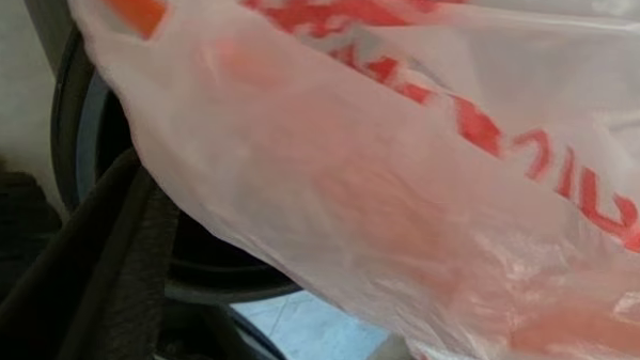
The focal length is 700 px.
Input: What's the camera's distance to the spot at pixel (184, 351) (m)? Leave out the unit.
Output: 0.417
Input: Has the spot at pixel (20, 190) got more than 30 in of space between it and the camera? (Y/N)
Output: N
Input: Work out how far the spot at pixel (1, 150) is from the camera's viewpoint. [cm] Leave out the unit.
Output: 53.9
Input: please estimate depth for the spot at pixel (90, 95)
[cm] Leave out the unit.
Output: 20.8
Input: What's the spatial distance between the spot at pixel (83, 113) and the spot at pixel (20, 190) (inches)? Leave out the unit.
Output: 13.0
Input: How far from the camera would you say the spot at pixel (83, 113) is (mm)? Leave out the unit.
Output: 211
